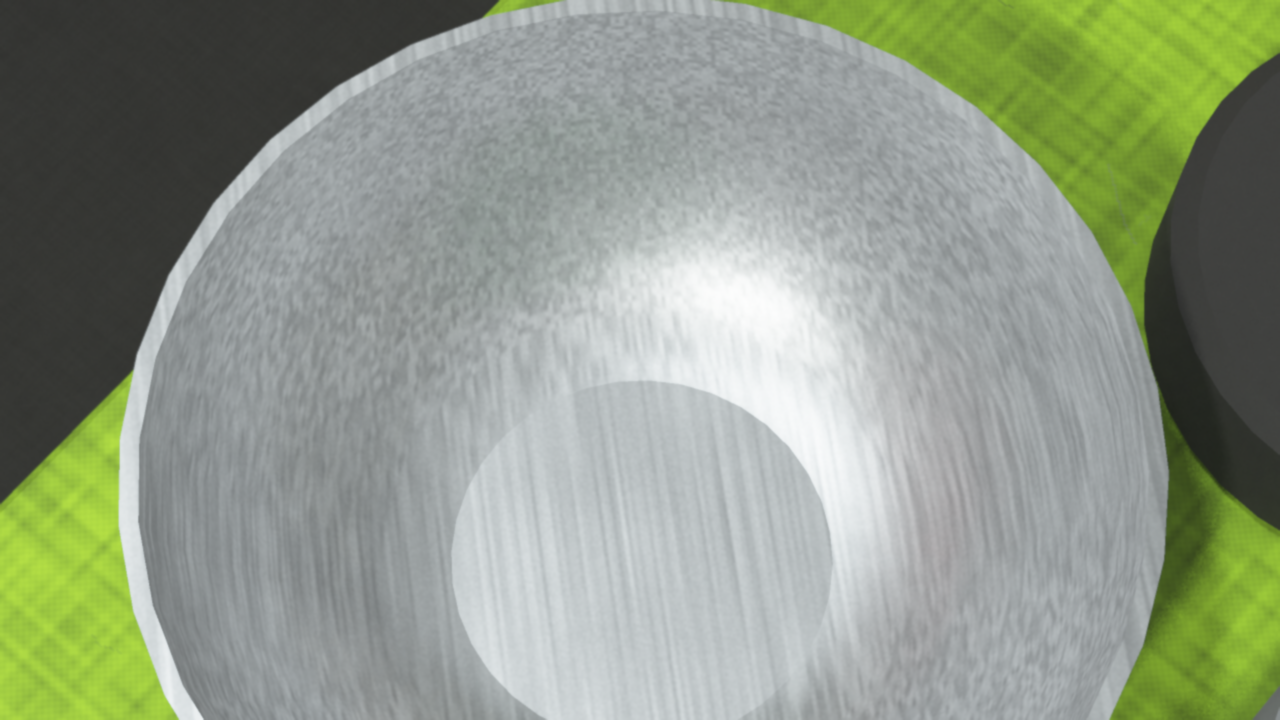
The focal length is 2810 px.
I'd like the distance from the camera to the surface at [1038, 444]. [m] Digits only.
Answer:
0.471
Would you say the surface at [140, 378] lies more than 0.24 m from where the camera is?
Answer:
yes
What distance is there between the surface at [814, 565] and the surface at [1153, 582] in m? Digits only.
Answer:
0.074
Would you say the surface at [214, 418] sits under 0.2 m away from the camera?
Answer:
no
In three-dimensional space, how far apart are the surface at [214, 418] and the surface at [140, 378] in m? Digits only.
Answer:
0.022
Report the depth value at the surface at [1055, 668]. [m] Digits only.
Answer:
0.449
